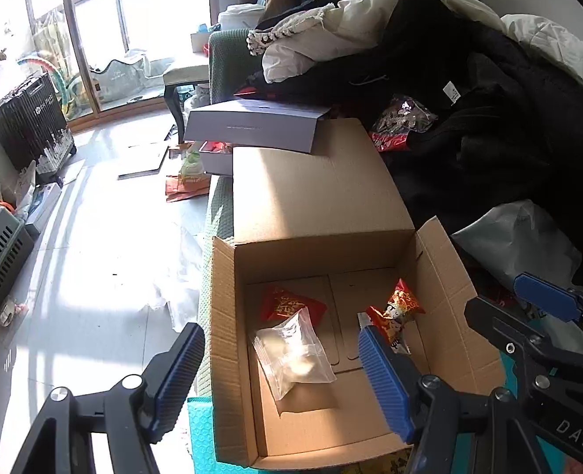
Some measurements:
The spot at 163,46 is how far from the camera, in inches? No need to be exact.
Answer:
I'd estimate 73 inches.
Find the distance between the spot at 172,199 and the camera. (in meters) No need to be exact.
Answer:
1.02 meters.
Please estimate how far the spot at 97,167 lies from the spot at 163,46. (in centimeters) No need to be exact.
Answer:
That's roughly 156 centimeters.
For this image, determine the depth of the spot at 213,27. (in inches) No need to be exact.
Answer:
It's roughly 36 inches from the lens.
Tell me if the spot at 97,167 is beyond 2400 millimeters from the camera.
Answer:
No.
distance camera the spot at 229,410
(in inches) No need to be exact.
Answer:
The camera is 7 inches from the spot at 229,410.
